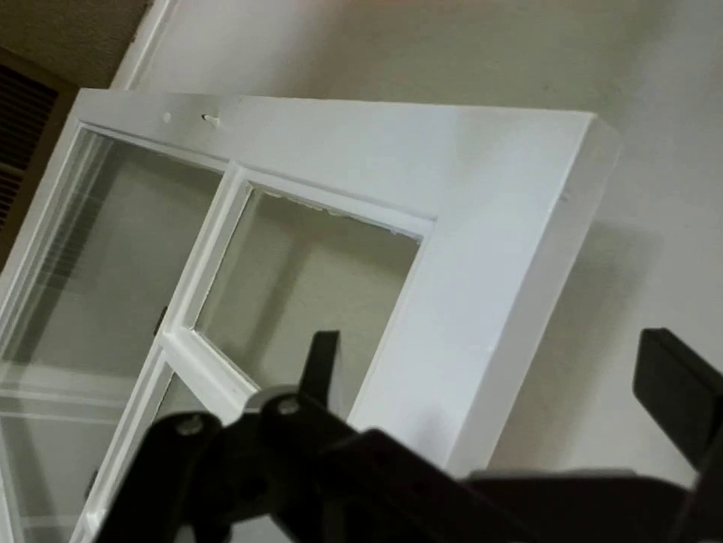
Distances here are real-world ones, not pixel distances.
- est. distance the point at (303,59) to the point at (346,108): 12.4 inches.
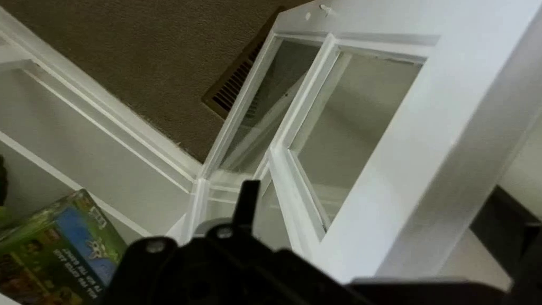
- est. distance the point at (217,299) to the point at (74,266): 22.9 inches.
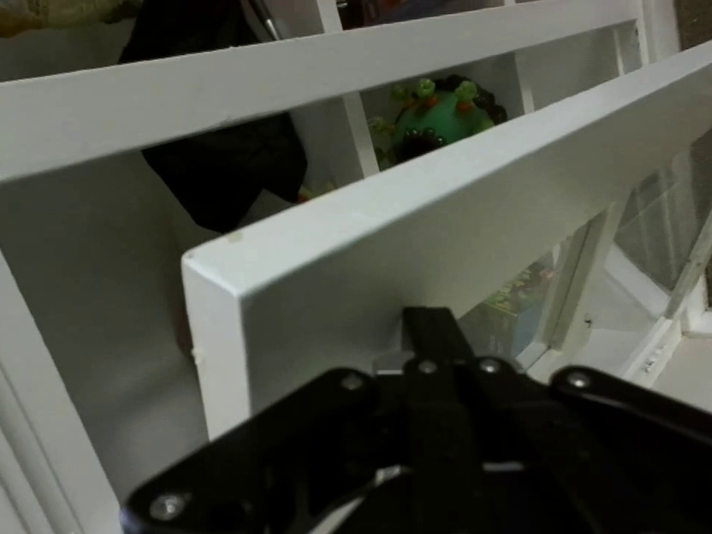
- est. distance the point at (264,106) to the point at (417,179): 8.5 inches.
